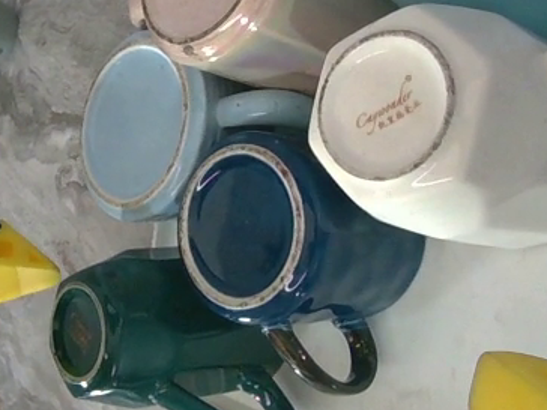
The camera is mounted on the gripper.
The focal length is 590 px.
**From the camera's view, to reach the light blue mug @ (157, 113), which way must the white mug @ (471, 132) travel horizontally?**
left

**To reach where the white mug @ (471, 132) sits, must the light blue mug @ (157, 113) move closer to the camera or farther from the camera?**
closer

